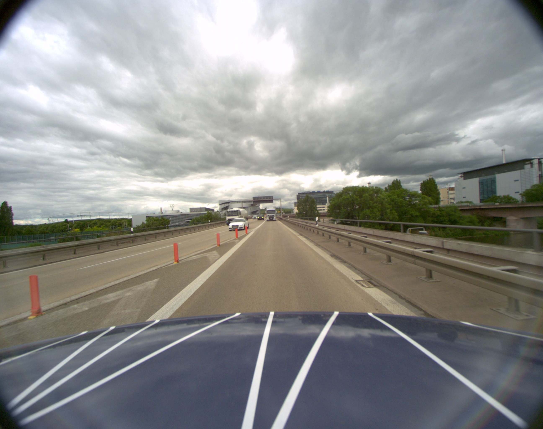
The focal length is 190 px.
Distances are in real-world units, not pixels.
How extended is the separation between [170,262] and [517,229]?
129m

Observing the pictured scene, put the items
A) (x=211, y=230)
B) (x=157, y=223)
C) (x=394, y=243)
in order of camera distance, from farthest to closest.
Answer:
(x=157, y=223) → (x=211, y=230) → (x=394, y=243)

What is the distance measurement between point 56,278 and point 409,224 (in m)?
89.8

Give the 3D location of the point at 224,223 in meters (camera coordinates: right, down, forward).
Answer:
(-10.17, 1.41, 40.34)

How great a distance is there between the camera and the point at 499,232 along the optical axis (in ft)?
257

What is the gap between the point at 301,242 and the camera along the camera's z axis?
36.8 ft

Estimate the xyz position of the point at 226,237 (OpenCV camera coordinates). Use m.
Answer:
(-3.75, 1.71, 15.46)

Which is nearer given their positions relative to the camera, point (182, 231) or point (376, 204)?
point (182, 231)

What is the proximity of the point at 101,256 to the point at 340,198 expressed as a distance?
7189 cm

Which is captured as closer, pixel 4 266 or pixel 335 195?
pixel 4 266

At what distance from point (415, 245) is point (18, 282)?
12833 millimetres

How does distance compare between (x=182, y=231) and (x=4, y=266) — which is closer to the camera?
(x=4, y=266)

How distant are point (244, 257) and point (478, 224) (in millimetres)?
108252

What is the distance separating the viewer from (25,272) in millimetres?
8302

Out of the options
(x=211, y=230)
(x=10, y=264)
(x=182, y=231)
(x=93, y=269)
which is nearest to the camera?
(x=93, y=269)

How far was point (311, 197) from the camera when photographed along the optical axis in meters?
71.2

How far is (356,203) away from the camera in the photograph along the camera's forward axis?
75861 mm

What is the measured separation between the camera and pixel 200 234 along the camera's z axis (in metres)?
21.5

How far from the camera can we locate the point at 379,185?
7348cm

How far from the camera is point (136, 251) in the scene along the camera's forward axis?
38.6 feet

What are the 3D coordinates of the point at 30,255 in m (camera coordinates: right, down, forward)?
(-11.53, 1.86, 9.08)

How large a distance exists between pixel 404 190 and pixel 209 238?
85597 mm

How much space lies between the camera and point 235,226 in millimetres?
21155
